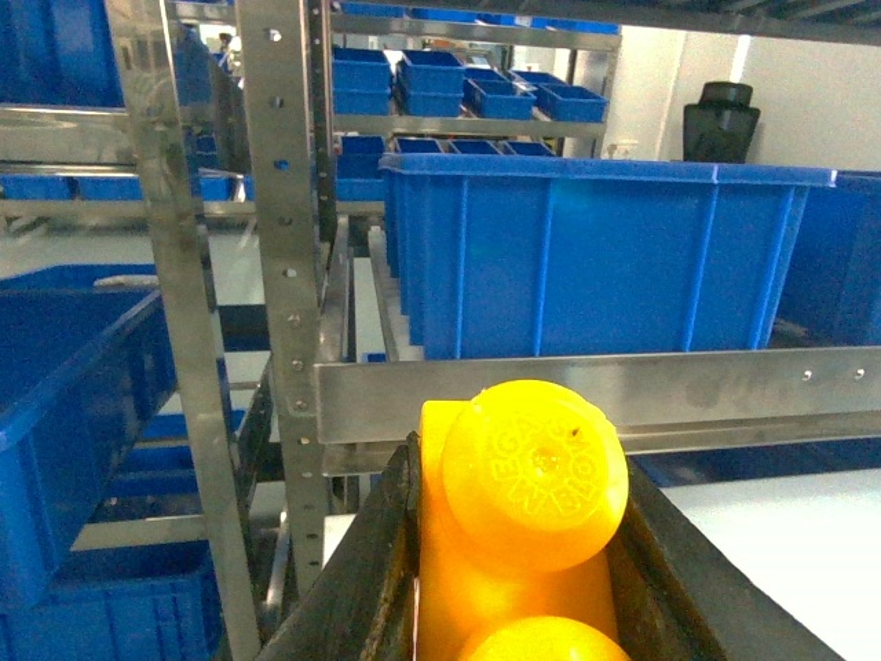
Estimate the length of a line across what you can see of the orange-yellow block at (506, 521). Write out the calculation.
Real size ~ 2.7 cm
Edge pixels: (422, 520), (618, 523)
Size in the image = sqrt((618 - 422)**2 + (523 - 520)**2) = 196 px
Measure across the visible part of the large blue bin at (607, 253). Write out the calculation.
Real size ~ 14.7 cm
Edge pixels: (607, 161), (607, 353)
Size in the image = 353 - 161 = 192 px
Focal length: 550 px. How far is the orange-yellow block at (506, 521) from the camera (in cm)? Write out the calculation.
Depth = focal length * real size / size in the image = 550 * 2.7 / 196 = 7.6 cm
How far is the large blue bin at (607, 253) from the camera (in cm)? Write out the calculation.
Depth = focal length * real size / size in the image = 550 * 14.7 / 192 = 42.1 cm
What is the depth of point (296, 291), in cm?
47.5
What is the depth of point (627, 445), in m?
0.471
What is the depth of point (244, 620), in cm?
63.7
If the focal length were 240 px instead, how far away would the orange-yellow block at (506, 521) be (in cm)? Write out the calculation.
Depth = focal length * real size / size in the image = 240 * 2.7 / 196 = 3.3 cm
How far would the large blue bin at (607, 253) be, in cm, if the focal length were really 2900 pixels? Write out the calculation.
Depth = focal length * real size / size in the image = 2900 * 14.7 / 192 = 222.0 cm
